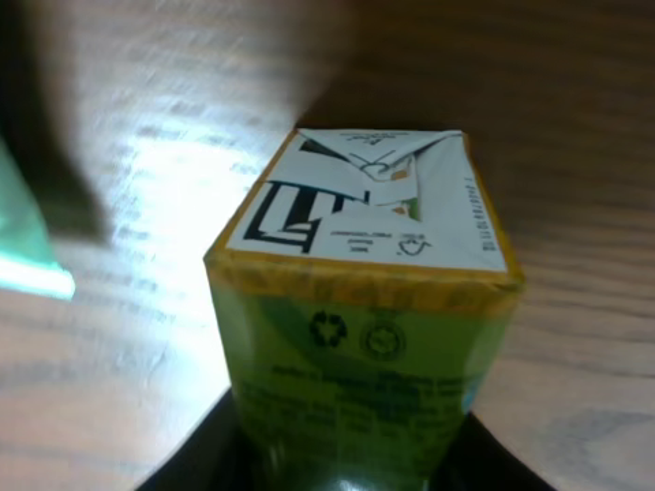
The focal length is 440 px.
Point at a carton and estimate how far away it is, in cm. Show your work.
Location: (367, 280)
Edge pixels: (214, 308), (510, 311)
Size in the image = sqrt((510 - 214)**2 + (311 - 308)**2) = 296 px
Real size ~ 3.6 cm
Distance = focal length * real size / size in the image = 440 * 3.6 / 296 = 5.4 cm
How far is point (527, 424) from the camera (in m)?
0.152
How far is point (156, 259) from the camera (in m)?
0.117
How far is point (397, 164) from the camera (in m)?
0.079
